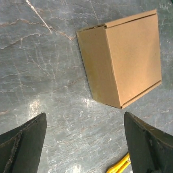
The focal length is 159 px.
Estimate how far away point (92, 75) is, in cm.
23.1
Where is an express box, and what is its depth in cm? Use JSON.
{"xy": [125, 56], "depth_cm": 20.3}
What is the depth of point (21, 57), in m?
0.191
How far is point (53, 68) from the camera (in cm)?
21.7
